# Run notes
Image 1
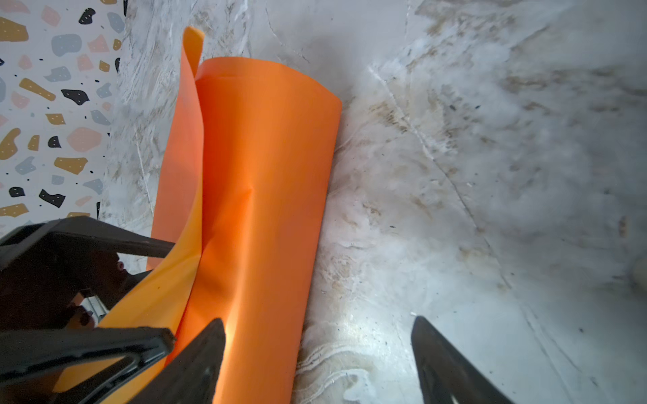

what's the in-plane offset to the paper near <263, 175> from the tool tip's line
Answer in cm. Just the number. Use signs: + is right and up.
-3.4, +4.0
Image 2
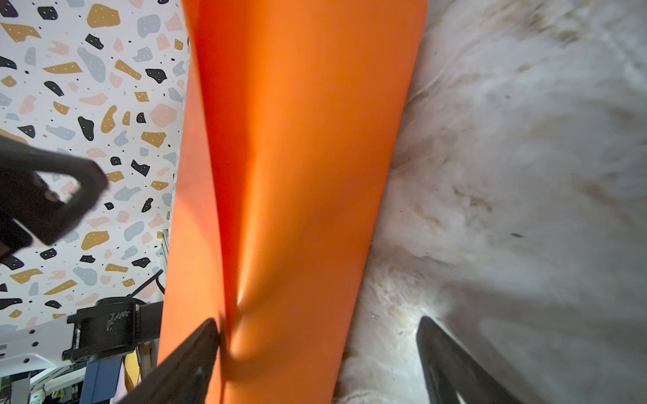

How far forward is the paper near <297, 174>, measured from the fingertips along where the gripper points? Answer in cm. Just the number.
2.0
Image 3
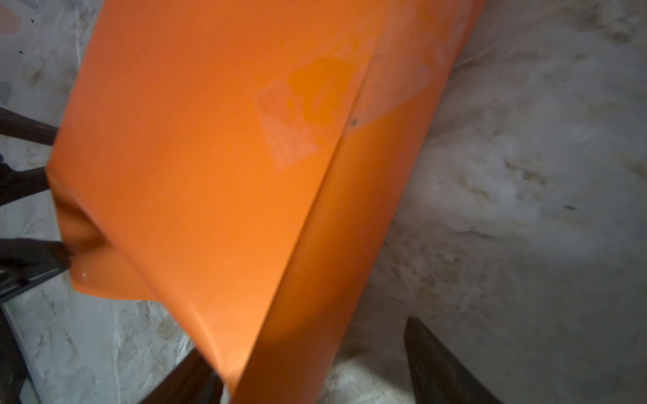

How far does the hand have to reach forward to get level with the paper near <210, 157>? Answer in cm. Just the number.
0.6
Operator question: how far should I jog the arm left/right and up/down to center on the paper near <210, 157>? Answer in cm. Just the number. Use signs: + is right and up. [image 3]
-3.5, +6.7
